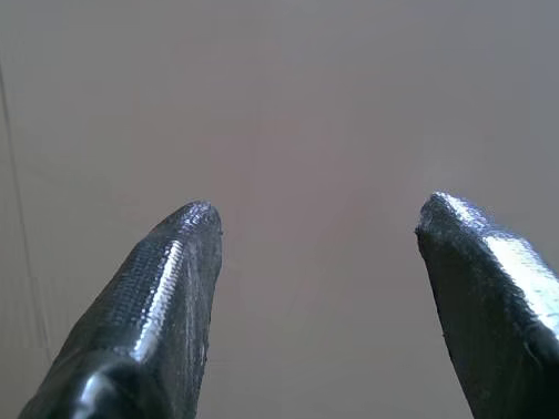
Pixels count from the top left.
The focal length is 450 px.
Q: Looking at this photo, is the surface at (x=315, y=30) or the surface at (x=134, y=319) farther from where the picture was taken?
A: The surface at (x=315, y=30).
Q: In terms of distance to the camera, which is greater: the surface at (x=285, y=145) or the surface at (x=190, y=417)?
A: The surface at (x=285, y=145).
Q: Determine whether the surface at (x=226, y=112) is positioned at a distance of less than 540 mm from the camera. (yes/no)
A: Yes.
